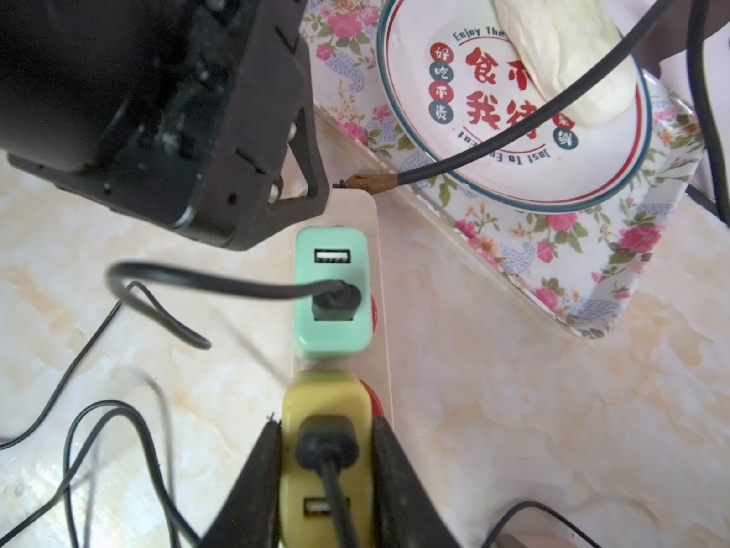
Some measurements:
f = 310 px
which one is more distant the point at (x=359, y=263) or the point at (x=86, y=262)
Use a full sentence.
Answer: In this photo, of the point at (x=359, y=263) and the point at (x=86, y=262), the more distant one is the point at (x=86, y=262).
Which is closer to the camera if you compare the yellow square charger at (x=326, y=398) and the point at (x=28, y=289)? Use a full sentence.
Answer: Of the yellow square charger at (x=326, y=398) and the point at (x=28, y=289), the shallower in depth is the yellow square charger at (x=326, y=398).
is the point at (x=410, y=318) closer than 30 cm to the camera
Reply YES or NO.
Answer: YES
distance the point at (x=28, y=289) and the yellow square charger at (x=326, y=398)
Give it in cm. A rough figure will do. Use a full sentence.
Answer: The yellow square charger at (x=326, y=398) lies at a distance from the point at (x=28, y=289) of about 18 cm.
